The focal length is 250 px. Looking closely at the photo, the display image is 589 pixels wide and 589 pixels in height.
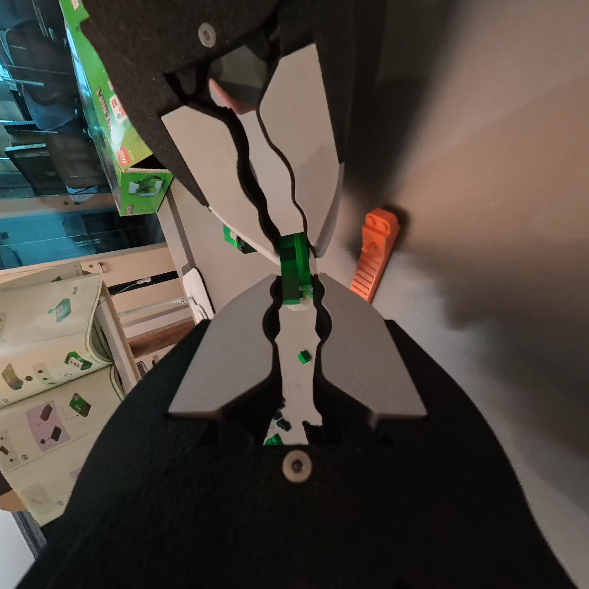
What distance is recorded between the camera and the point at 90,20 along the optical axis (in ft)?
0.284

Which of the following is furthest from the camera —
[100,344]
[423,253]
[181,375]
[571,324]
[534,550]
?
[100,344]

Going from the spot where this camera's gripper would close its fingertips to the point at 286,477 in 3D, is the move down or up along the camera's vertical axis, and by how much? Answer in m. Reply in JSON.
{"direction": "down", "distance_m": 0.045}

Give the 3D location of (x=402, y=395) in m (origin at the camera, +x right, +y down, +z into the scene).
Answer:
(0.030, 0.028, 0.068)

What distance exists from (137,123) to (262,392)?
0.399 feet

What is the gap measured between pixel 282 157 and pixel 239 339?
3.24 inches

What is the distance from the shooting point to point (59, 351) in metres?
0.368

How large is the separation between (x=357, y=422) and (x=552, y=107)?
0.386 ft

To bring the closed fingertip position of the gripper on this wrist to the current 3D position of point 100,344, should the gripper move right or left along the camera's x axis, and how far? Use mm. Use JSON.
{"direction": "left", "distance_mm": 323}

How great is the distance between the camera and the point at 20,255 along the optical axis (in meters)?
3.095

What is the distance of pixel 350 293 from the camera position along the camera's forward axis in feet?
0.362

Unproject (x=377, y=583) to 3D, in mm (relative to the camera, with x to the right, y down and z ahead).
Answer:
(12, 43, 37)

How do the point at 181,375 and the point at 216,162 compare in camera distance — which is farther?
the point at 216,162

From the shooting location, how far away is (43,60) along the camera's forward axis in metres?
2.360

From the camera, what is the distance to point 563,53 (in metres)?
0.076

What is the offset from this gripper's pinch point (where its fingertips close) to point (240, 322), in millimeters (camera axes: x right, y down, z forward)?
(-21, 20, -51)

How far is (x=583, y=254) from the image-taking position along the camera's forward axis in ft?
0.279

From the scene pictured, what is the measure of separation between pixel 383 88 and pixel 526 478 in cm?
20.2

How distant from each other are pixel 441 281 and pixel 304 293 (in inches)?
2.77

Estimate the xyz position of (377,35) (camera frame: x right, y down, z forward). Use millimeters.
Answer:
(38, -120, 114)

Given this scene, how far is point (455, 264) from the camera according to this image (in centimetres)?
11.8

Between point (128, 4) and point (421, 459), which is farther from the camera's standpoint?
point (128, 4)

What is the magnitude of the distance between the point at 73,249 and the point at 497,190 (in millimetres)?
4384

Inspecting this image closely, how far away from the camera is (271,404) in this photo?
76mm

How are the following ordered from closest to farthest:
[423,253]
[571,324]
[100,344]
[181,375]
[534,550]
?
[534,550] < [181,375] < [571,324] < [423,253] < [100,344]

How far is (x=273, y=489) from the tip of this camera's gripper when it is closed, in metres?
0.108

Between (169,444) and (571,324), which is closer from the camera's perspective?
(169,444)
